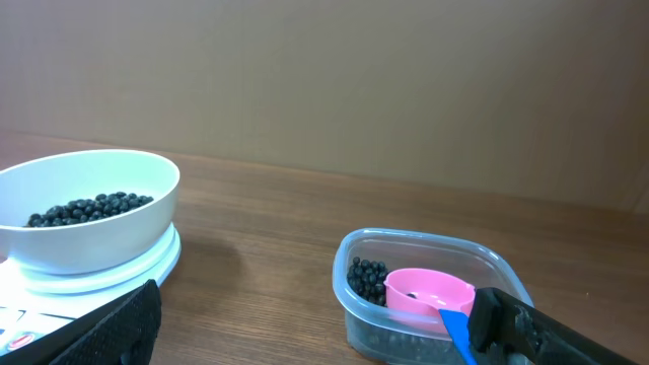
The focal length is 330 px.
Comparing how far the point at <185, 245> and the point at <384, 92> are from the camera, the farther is the point at <384, 92>.
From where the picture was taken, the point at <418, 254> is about 33.5 cm away.
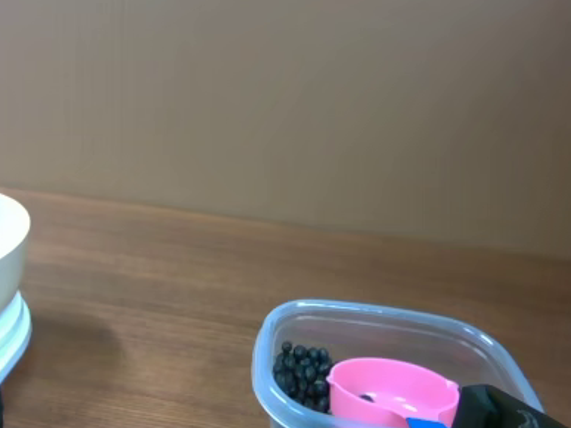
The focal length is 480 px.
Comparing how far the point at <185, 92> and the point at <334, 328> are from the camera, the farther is the point at <185, 92>.
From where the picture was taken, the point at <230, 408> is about 33.2 cm away.
